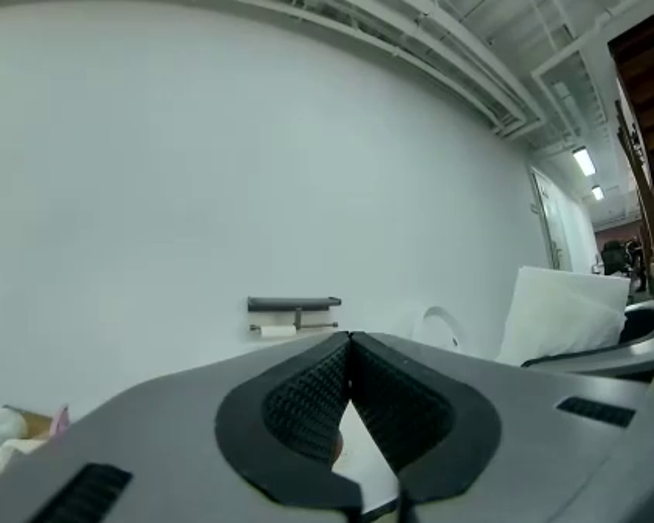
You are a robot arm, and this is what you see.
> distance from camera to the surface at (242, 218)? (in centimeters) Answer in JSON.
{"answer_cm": 79.5}
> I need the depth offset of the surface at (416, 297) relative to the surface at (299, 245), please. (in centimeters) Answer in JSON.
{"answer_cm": 20.2}
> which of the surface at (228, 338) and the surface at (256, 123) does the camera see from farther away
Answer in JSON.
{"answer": "surface at (256, 123)"}
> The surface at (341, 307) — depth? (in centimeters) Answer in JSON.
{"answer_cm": 91.3}
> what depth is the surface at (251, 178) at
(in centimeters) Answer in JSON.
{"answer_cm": 83.1}
